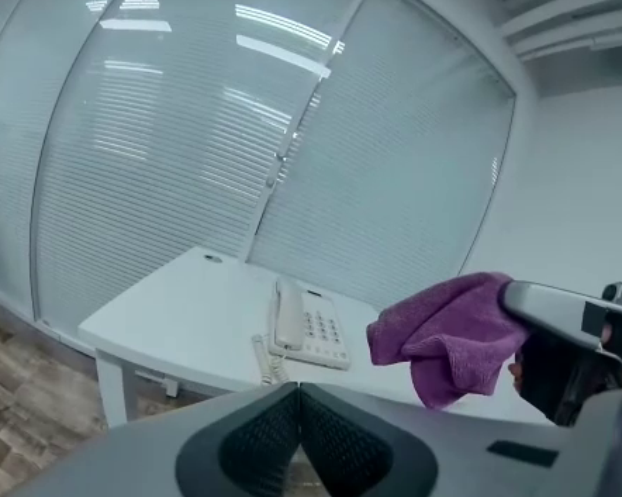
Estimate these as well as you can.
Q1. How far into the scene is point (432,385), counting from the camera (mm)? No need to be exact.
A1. 142 millimetres

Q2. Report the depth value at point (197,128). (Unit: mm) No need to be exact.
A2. 705 millimetres

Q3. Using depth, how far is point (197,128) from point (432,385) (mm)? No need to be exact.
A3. 957 millimetres

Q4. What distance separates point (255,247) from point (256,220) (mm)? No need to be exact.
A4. 113 millimetres

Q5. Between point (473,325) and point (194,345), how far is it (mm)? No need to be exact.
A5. 345 millimetres

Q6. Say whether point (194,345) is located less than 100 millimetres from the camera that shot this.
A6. no

